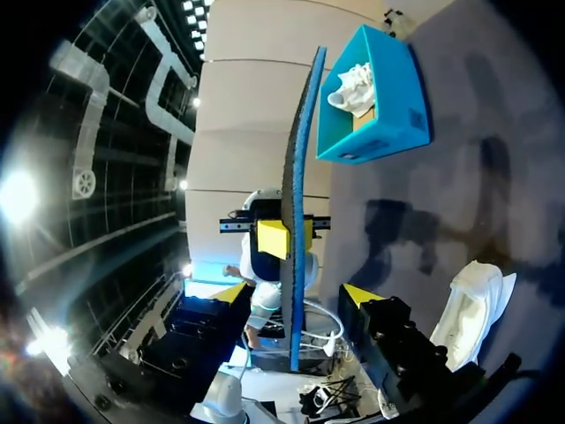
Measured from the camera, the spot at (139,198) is 3.57m away.
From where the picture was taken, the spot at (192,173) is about 1.67m away.
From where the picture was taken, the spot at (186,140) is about 4.81m away.
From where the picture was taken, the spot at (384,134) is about 0.30m away.
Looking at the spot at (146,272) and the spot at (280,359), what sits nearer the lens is the spot at (280,359).
